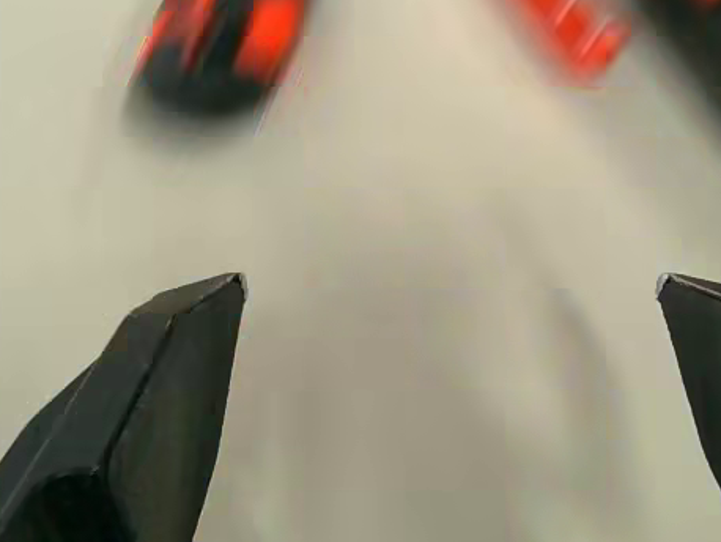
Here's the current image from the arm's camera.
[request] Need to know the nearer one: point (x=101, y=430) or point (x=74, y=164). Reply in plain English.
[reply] Point (x=101, y=430), I think.
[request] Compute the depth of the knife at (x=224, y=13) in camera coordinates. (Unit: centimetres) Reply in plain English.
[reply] The knife at (x=224, y=13) sits about 16.8 cm away.
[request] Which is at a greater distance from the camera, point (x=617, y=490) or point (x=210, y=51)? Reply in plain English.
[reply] Point (x=210, y=51) is deeper.
